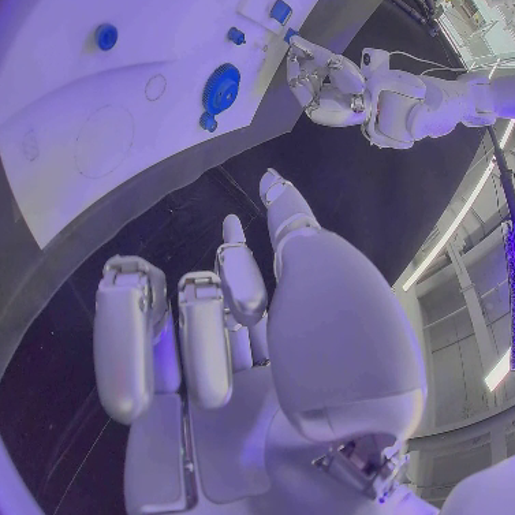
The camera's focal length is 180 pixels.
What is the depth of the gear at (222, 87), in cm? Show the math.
True size ~ 5.8 cm
Edges: (210, 112), (233, 65)
Apparent size = sqrt((233 - 210)**2 + (112 - 65)**2) = 52 px
Depth = focal length * true size / apparent size = 180 * 5.8 / 52 = 20.1 cm
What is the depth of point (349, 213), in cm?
104.0
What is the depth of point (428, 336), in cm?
218.8
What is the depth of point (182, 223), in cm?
68.5
